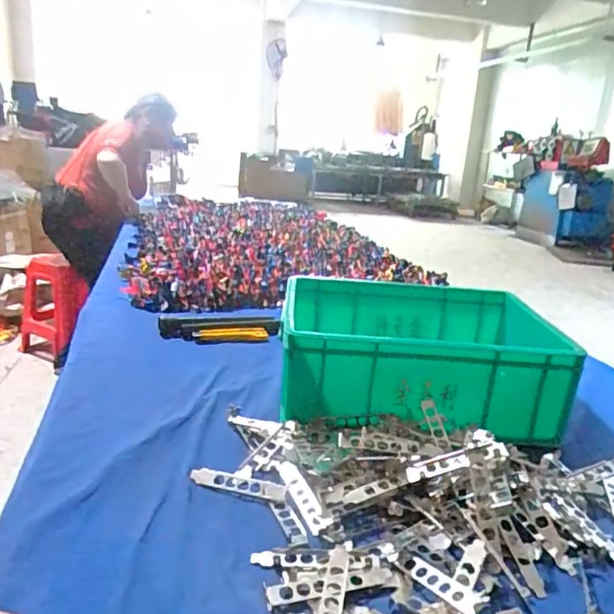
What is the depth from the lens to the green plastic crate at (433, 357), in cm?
87.0
